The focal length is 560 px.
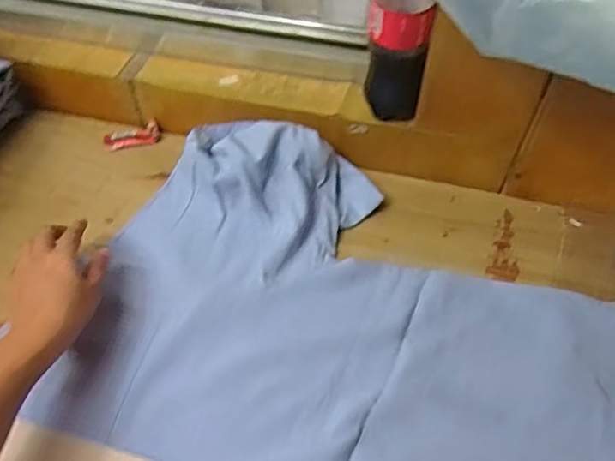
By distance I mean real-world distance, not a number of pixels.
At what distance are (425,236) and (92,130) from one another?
0.390 m

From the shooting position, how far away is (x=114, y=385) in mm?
458

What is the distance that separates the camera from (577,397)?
0.451 meters

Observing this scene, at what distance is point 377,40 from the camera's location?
482mm

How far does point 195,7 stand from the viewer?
0.585m

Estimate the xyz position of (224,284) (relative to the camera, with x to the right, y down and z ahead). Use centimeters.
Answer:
(-7.7, 4.9, 51.2)

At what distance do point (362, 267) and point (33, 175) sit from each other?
0.366 meters

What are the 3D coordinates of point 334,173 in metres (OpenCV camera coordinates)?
(0.028, -0.058, 0.567)

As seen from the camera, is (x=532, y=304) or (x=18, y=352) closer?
(x=18, y=352)

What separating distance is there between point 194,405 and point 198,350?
4.6cm

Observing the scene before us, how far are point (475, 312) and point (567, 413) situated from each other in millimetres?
106

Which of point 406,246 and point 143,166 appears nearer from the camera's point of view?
point 406,246

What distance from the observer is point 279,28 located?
1.903 feet

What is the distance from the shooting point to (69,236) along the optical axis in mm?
479

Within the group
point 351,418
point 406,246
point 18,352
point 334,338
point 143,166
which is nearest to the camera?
point 18,352

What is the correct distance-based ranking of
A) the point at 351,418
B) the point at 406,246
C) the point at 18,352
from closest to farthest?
the point at 18,352 → the point at 351,418 → the point at 406,246

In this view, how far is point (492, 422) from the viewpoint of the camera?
0.434 metres

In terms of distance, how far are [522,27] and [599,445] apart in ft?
1.046

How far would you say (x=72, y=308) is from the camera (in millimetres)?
426

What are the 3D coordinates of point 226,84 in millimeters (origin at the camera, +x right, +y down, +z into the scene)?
(-86, -154, 587)

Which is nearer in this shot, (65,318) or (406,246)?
(65,318)

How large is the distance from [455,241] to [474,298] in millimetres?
66

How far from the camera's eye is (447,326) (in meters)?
0.486
